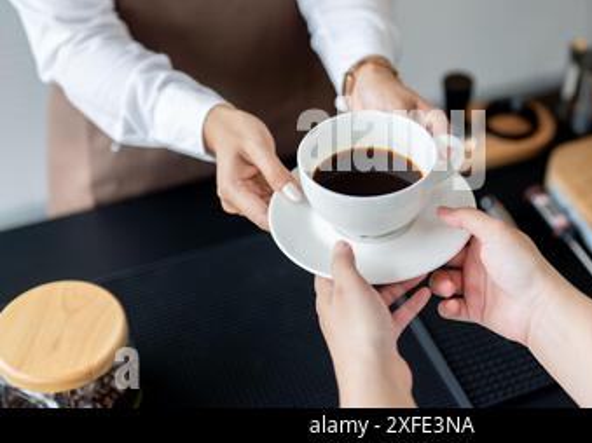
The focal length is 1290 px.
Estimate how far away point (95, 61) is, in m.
1.01
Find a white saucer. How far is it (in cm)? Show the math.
Location: (374, 253)
Edges: (276, 241), (468, 234)
Apparent size = sqrt((468 - 276)**2 + (241 - 234)**2) = 192 px
True size ~ 14.5 cm
Distance from the camera = focal length * true size / apparent size = 1290 * 14.5 / 192 = 97.4 cm
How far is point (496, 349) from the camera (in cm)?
130.4
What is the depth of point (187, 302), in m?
1.13
